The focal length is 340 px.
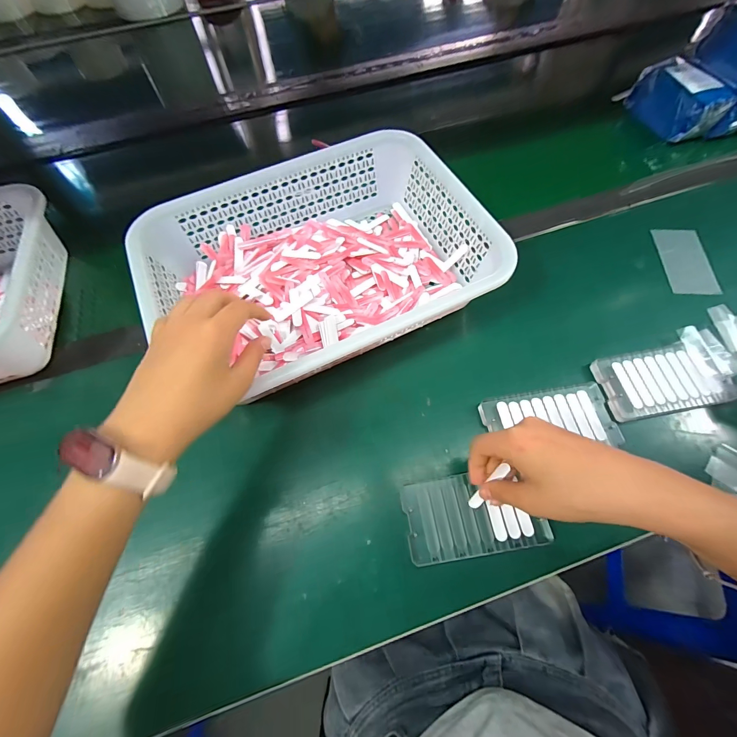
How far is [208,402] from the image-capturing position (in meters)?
0.233

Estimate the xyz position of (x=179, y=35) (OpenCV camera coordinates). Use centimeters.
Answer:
(-46.1, -81.2, 82.3)

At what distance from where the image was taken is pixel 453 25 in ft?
4.773

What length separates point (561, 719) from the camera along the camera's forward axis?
326mm

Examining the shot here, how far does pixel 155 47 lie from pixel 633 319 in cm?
117.2

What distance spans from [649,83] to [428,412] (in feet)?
2.058

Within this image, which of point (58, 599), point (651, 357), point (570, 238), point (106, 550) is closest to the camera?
point (58, 599)

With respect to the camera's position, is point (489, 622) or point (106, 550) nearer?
point (106, 550)

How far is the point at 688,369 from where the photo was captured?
1.153ft

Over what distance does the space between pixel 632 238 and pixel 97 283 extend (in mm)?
748

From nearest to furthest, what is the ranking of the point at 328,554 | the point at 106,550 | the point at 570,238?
the point at 106,550 → the point at 328,554 → the point at 570,238

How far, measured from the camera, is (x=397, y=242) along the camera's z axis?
1.444 ft

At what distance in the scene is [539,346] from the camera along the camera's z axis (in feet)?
1.312

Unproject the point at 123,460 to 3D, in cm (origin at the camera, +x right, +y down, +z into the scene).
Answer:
(-14.0, 5.3, 19.2)

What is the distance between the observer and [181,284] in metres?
0.395

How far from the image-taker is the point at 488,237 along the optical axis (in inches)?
14.12

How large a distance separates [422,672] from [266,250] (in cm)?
54.2

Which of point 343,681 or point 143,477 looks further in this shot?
point 343,681

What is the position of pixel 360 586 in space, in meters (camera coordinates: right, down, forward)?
(-0.007, 0.189, 0.292)

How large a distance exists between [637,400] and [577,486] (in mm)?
184

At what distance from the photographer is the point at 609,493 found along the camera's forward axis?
211mm

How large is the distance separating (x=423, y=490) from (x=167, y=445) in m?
0.215

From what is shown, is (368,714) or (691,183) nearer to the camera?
(368,714)
